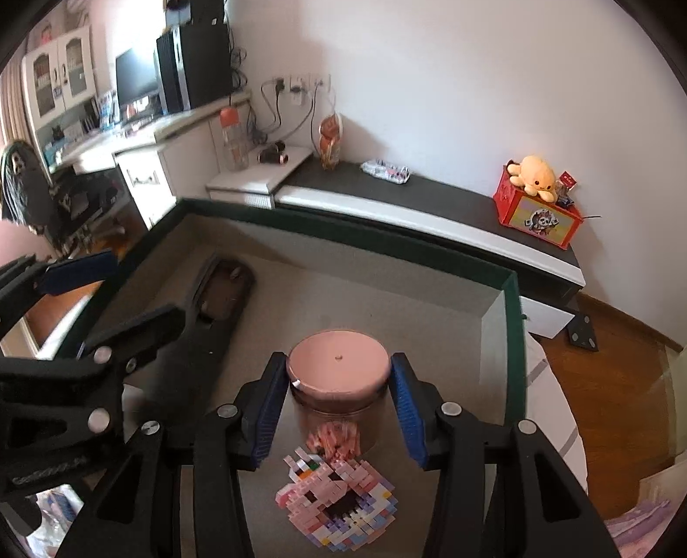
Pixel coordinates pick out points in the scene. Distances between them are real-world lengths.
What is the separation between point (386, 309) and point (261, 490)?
0.151 metres

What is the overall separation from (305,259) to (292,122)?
104.0 cm

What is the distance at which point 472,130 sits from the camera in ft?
2.699

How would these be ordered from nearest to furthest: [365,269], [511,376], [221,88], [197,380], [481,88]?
[511,376] < [197,380] < [365,269] < [481,88] < [221,88]

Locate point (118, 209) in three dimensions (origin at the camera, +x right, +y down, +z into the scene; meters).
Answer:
(-1.727, -0.571, 1.487)

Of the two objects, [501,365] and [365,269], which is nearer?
[501,365]

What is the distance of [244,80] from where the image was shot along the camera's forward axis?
35.11 inches

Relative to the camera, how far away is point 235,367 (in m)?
0.162

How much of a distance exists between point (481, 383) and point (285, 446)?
131 millimetres

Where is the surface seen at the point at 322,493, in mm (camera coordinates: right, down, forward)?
(-8, 90, 87)

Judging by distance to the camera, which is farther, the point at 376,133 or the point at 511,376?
the point at 376,133

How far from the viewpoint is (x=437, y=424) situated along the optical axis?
0.230ft

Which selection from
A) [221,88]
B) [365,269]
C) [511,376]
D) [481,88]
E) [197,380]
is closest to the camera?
[511,376]

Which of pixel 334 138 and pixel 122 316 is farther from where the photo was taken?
pixel 334 138

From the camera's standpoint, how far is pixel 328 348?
10.1 centimetres

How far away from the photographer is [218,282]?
0.627 ft

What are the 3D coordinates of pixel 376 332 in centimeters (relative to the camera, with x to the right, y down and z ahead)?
(2.3, 3.7, 18.7)

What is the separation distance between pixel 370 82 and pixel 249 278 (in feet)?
3.193

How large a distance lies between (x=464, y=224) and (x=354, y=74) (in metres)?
0.689

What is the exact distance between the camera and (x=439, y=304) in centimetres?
20.0

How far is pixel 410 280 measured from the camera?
0.635 feet

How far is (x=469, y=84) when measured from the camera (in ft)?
2.290

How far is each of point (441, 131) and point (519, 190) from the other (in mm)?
369
